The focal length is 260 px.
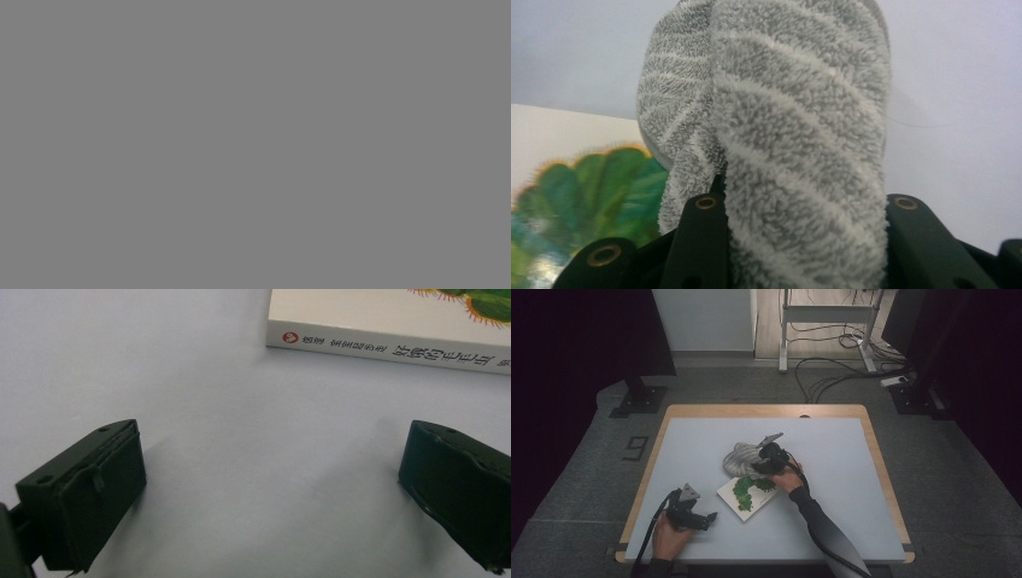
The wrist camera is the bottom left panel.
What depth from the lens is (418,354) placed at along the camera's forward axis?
4.37 inches

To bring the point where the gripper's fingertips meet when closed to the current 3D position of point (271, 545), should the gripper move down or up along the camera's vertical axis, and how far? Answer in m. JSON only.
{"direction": "down", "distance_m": 0.036}

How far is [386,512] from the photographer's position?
0.092m

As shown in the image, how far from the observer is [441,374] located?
0.375 feet

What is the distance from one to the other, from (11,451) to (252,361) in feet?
0.337

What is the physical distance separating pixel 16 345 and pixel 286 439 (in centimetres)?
13.1

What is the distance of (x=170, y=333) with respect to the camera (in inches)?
4.83

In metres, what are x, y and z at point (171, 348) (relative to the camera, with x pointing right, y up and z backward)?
(-0.038, 0.039, -0.119)

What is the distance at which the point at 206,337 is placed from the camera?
0.399 ft

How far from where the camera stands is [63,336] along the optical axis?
122mm

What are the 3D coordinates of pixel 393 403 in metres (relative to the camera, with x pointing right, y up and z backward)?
(0.058, 0.012, -0.109)

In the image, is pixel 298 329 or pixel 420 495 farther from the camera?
pixel 298 329

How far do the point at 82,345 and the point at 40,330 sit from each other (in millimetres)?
24

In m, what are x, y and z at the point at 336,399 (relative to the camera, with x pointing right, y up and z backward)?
(0.034, 0.014, -0.110)

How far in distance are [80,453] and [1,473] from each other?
0.220 feet

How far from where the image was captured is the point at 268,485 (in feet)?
0.315

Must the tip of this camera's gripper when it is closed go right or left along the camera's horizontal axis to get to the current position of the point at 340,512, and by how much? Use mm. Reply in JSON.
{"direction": "right", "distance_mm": 20}

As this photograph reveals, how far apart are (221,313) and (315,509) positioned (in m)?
0.100

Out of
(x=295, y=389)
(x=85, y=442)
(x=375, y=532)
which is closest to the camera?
(x=85, y=442)

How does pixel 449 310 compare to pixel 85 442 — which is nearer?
pixel 85 442

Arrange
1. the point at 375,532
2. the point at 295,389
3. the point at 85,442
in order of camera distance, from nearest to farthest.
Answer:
1. the point at 85,442
2. the point at 375,532
3. the point at 295,389

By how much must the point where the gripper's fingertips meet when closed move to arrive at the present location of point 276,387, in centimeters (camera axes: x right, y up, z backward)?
(-0.1, 2.2, 0.0)

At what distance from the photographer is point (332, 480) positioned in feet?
0.317

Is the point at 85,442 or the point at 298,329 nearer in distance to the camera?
the point at 85,442

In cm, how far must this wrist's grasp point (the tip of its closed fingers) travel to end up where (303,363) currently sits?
3.5

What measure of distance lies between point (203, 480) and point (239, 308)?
0.087m

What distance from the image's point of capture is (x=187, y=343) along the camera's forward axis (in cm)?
12.0
